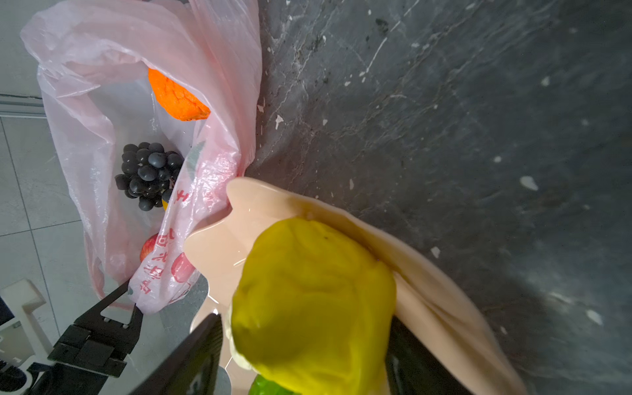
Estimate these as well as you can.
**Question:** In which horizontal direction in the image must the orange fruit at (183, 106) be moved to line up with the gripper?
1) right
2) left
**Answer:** 1) right

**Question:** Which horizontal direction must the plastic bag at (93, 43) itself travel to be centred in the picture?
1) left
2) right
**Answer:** 2) right

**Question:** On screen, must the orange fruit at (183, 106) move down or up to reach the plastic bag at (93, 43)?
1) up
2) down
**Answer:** 1) up

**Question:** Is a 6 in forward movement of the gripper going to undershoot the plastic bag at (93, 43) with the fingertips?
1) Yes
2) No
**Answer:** 2) No

